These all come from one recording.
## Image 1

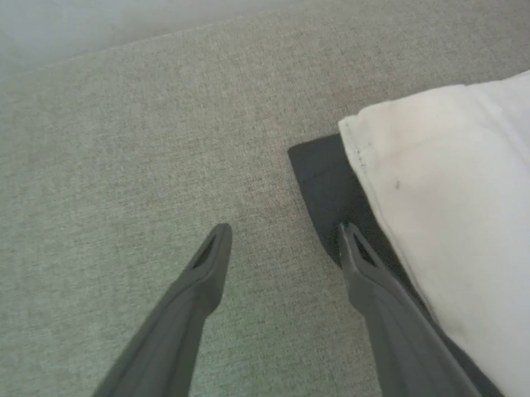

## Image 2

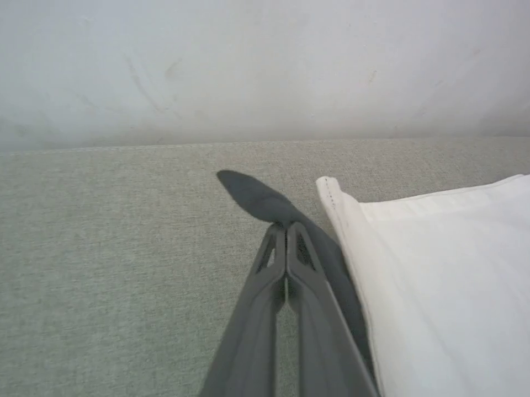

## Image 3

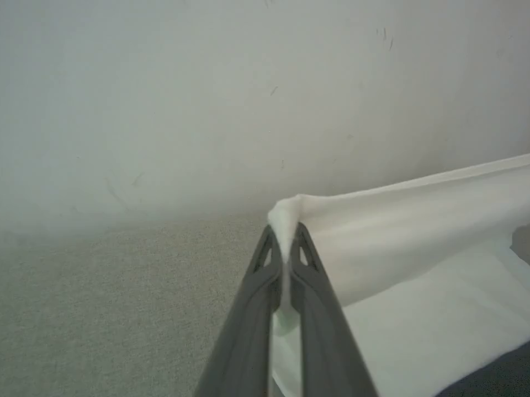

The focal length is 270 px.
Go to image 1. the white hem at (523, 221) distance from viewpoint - 9.7 centimetres
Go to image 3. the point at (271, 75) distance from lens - 35.2 centimetres
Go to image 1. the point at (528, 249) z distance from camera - 9.5 centimetres
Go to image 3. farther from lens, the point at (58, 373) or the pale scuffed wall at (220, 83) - the pale scuffed wall at (220, 83)
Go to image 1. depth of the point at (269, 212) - 12.2 centimetres
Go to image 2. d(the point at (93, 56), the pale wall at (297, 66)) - 18.9 centimetres
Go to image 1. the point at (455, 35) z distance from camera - 13.2 centimetres
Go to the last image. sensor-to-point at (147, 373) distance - 20.1 centimetres
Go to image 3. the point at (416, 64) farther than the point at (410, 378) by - 19.4 centimetres
